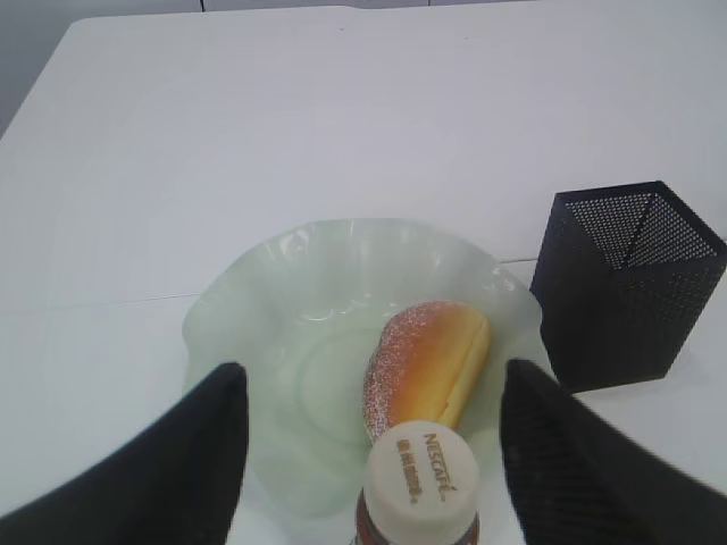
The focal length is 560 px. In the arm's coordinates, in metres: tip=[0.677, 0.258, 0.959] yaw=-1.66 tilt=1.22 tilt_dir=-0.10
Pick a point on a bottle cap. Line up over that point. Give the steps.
Bottle cap: at (424, 470)
Where the gripper would land: (367, 500)
Error right in the picture ≈ 0.015 m
Error up in the picture ≈ 0.006 m
Picture right, in the arm's axes = (cos(yaw), sin(yaw)) = (cos(-1.66), sin(-1.66)) = (-0.089, -0.996)
Picture up, in the arm's axes = (-sin(yaw), cos(yaw)) = (0.996, -0.089)
Move = error right × picture right + error up × picture up = 0.015 × (-0.089, -0.996) + 0.006 × (0.996, -0.089) = (0.005, -0.015) m
New position = tip + move = (0.677, 0.258) + (0.005, -0.015) = (0.682, 0.243) m
Distance to move = √(0.005² + (-0.015)²) = 0.016 m
Lined up before the move (within 0.02 m)? 0.016 < 0.02, so yes
